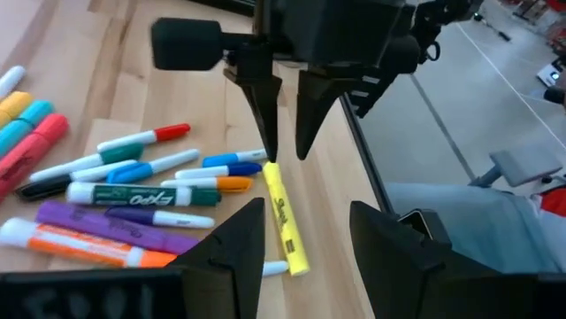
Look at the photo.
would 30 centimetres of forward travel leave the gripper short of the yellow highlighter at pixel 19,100 No.
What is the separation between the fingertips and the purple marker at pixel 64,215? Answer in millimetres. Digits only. 204
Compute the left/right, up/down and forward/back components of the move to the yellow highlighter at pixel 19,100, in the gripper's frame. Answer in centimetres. left 24.7, up 2.1, forward 15.8
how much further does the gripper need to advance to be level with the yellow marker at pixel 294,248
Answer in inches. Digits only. 4.8
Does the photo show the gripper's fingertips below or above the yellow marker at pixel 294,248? Above.
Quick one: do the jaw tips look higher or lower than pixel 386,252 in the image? Higher.
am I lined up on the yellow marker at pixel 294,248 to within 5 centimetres No.
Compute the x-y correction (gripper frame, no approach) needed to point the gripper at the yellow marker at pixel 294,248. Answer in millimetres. left 3, down 108
